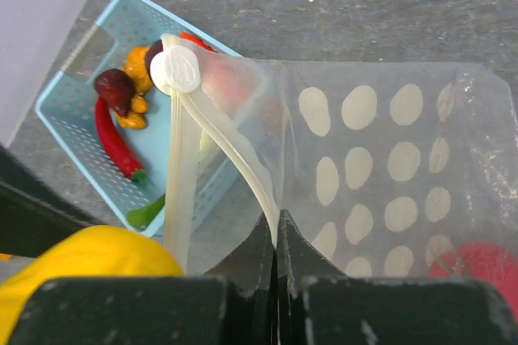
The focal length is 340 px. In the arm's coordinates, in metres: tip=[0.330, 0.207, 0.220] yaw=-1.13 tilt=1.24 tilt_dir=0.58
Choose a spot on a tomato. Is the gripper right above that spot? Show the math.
Tomato: at (490, 264)
Where the gripper would land: (354, 257)
Gap right in the image ≈ 0.118 m
Gap up in the image ≈ -0.008 m
Image right, in the arm's axes = (cos(yaw), sin(yaw)) = (cos(-1.13), sin(-1.13)) = (0.427, -0.904)
Image up, in the arm's axes = (-sin(yaw), cos(yaw)) = (0.904, 0.427)
Move = gap right * image right + gap up * image up = 0.118 * (0.427, -0.904) + (-0.008) * (0.904, 0.427) = (0.043, -0.110) m
Goal = tip + move = (0.330, 0.207) + (0.043, -0.110) = (0.373, 0.097) m
Distance to move = sqrt(0.043^2 + (-0.110)^2) = 0.118 m
Lined up (within 0.02 m)? 0.118 >= 0.02, so no
